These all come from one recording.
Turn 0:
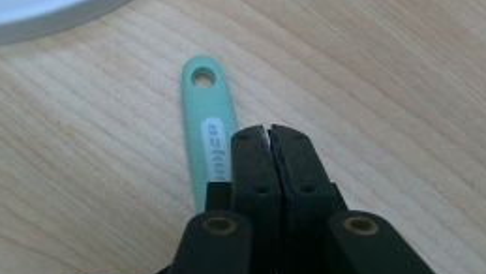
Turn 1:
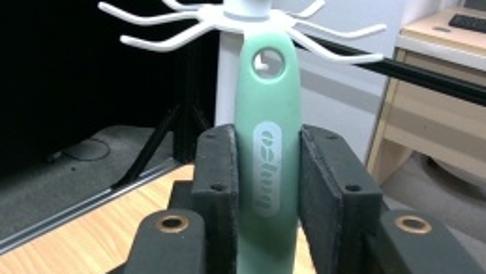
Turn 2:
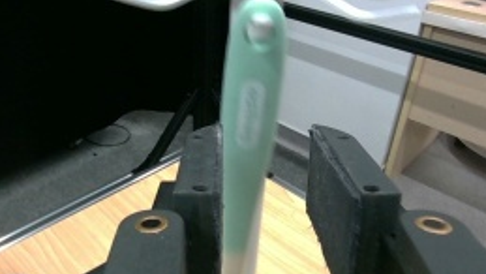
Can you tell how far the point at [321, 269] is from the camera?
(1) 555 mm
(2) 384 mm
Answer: (1) 555 mm
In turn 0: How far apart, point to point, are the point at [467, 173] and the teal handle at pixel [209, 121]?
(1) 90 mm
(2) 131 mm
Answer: (1) 90 mm
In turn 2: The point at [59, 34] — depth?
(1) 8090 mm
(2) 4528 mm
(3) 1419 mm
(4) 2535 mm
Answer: (3) 1419 mm
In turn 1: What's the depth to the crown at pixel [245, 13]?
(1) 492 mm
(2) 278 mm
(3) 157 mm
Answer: (3) 157 mm
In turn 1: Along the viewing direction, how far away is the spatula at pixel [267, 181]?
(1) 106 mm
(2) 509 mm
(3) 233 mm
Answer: (1) 106 mm
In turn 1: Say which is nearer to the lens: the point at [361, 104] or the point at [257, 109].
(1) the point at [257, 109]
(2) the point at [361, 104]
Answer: (1) the point at [257, 109]
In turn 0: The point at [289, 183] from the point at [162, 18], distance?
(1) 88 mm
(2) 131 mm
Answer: (1) 88 mm
